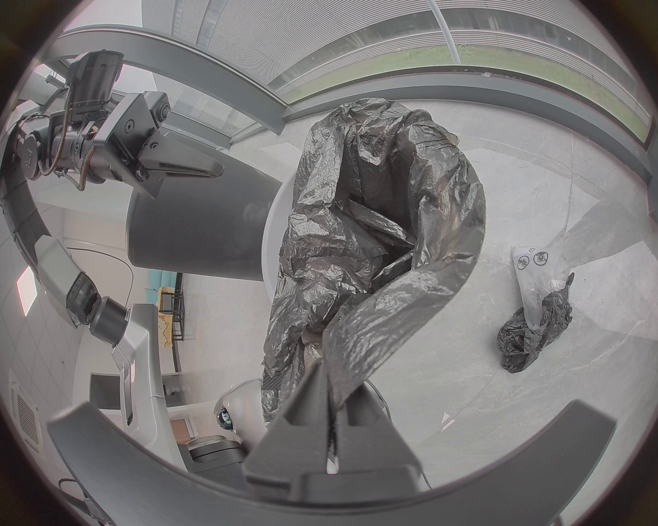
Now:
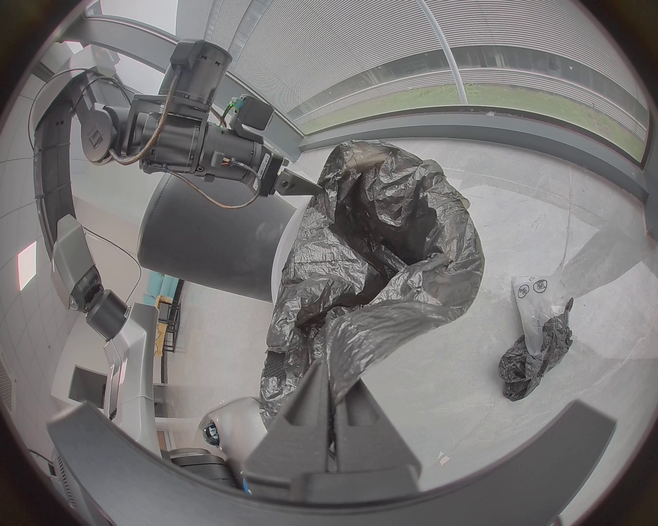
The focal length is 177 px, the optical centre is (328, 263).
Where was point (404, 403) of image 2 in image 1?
[405, 374]
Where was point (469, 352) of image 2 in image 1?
[467, 323]
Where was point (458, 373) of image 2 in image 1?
[457, 344]
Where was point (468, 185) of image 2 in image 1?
[464, 148]
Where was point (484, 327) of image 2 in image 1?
[483, 298]
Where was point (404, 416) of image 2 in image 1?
[405, 385]
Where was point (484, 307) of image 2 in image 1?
[483, 277]
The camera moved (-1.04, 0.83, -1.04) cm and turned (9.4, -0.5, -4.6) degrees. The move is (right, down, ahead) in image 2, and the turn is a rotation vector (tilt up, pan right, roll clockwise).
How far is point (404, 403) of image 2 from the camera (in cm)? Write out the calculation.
In image 1: (405, 374)
Lens distortion: too large to triangulate
Depth by eye ≈ 27.6 cm
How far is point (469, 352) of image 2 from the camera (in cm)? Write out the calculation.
In image 1: (467, 323)
Lens distortion: too large to triangulate
Depth by eye ≈ 24.2 cm
